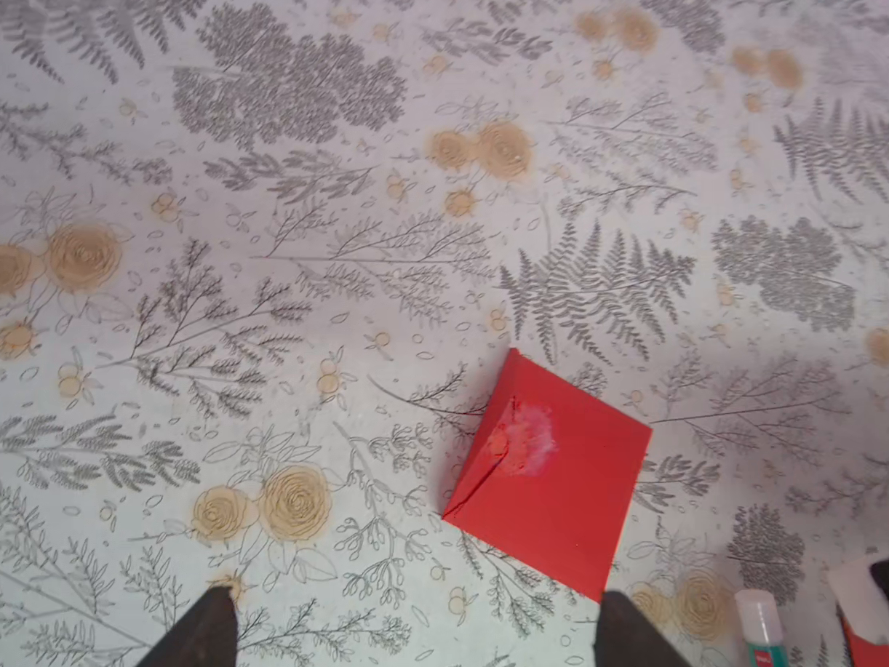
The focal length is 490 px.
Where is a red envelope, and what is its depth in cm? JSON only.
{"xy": [549, 476], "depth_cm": 28.9}
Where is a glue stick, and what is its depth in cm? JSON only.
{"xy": [762, 630], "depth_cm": 28.7}
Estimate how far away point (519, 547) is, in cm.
27.5
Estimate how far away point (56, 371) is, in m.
0.26
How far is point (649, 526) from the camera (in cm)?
29.6
